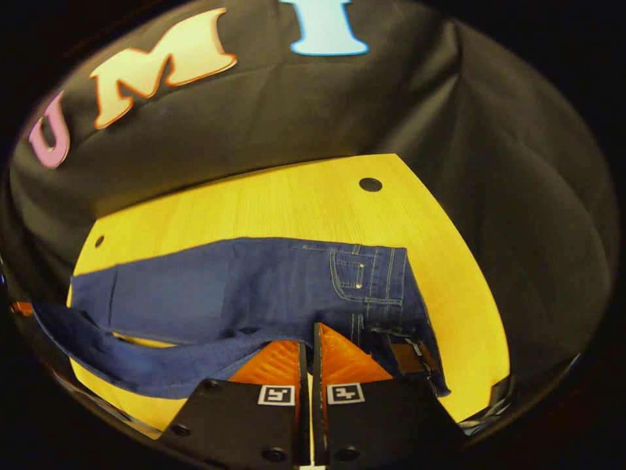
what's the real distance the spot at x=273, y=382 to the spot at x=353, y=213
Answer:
About 33.6 cm.
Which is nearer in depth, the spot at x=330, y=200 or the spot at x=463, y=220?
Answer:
The spot at x=330, y=200 is closer.
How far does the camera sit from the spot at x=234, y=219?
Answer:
Depth: 37.3 cm.
